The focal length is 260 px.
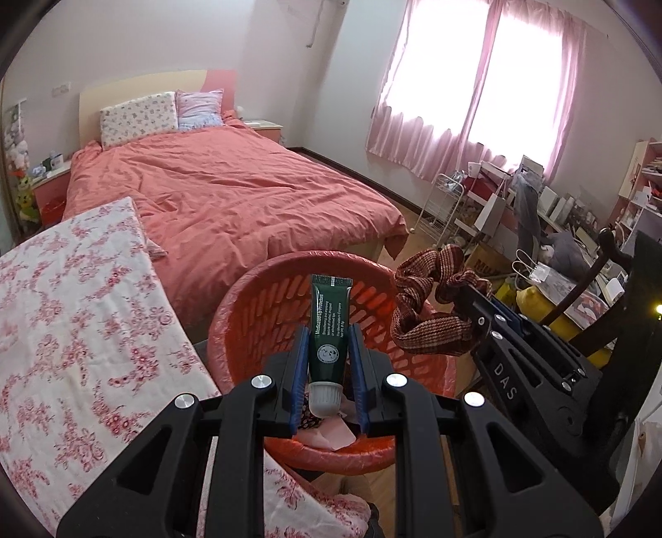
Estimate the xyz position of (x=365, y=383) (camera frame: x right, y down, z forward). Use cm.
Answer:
(1.2, 3.7, 7.6)

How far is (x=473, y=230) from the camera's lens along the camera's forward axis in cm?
168.4

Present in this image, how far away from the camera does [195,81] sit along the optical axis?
1570 mm

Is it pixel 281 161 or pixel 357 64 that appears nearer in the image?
pixel 281 161

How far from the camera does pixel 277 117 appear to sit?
2.586 m

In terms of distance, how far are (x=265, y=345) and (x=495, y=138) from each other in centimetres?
223.1

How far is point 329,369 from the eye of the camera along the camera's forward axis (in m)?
0.104

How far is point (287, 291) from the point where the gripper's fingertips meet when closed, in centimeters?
24.5

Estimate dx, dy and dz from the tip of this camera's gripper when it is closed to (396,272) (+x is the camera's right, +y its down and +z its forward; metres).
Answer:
(0.054, -0.032, 0.071)

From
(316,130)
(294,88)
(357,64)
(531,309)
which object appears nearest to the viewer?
(531,309)

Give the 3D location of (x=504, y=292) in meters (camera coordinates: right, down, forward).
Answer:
(1.134, 0.148, 1.378)

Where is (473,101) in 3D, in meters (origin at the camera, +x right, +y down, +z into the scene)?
(1.179, -1.389, 1.519)

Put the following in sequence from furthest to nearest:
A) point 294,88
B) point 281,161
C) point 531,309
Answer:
1. point 294,88
2. point 281,161
3. point 531,309

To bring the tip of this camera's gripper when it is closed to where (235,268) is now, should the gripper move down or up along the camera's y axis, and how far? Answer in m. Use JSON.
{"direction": "up", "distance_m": 0.037}

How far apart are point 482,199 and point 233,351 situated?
1.847 meters

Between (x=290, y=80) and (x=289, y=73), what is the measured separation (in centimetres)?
8.8

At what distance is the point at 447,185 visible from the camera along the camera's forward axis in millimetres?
1738

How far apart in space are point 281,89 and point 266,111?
13.03 inches

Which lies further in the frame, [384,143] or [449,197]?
[384,143]

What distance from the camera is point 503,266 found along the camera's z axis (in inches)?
59.38

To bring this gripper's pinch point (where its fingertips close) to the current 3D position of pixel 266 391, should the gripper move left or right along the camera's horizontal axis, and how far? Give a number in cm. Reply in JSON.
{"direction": "left", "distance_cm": 1.9}

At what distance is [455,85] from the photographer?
1593 mm

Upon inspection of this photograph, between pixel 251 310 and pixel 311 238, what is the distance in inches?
21.72

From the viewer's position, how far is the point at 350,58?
7.041 feet

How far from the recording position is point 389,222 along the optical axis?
1.153m

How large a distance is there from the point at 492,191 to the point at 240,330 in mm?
1841

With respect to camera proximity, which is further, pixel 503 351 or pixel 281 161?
pixel 281 161
